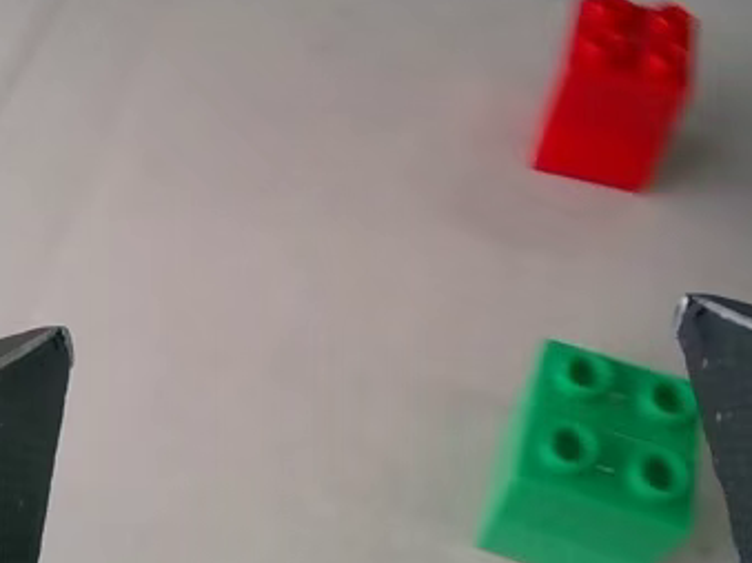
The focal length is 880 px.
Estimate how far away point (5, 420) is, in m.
0.082
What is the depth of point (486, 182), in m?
0.237
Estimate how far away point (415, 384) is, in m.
0.204
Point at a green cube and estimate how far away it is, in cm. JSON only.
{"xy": [593, 482], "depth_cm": 15.4}
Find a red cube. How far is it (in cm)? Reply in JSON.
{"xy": [628, 72], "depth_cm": 21.5}
